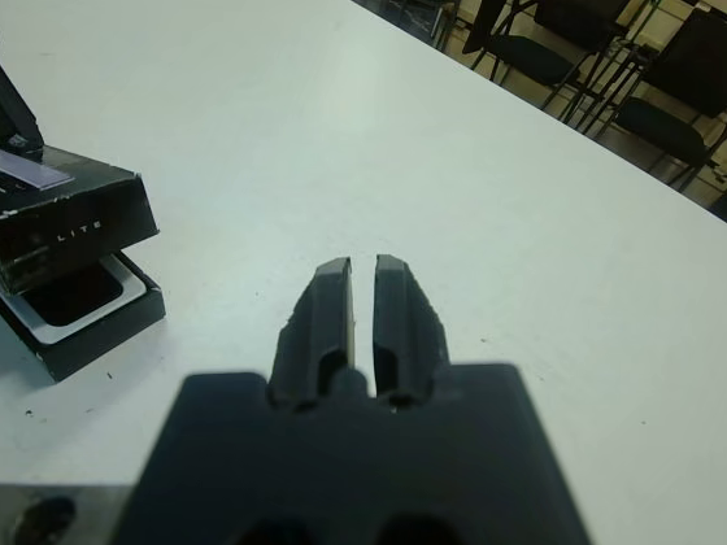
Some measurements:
What's the distance from my viewpoint to the spot at pixel (416,91)? Reply in plain English.
Judging by eye, the spot at pixel (416,91) is 44.9cm from the camera.
What's the distance from my viewpoint to the spot at pixel (305,274)? Reply in plain English.
Judging by eye, the spot at pixel (305,274) is 22.6cm from the camera.
What's the distance from my viewpoint to the spot at pixel (13,540)? Reply in plain English.
Judging by eye, the spot at pixel (13,540) is 11.7cm from the camera.
What's the distance from my viewpoint to the spot at pixel (674,210)? Reply in plain English.
Judging by eye, the spot at pixel (674,210) is 43.1cm from the camera.
What's the distance from my viewpoint to the spot at pixel (616,178)? Reply in plain English.
Judging by eye, the spot at pixel (616,178) is 44.2cm from the camera.
What's the distance from my viewpoint to the spot at pixel (79,527)? Reply in plain English.
Judging by eye, the spot at pixel (79,527) is 12.5cm from the camera.
The spot at pixel (162,361) — depth? Reply in plain English.
The spot at pixel (162,361) has a depth from the camera of 17.0cm.
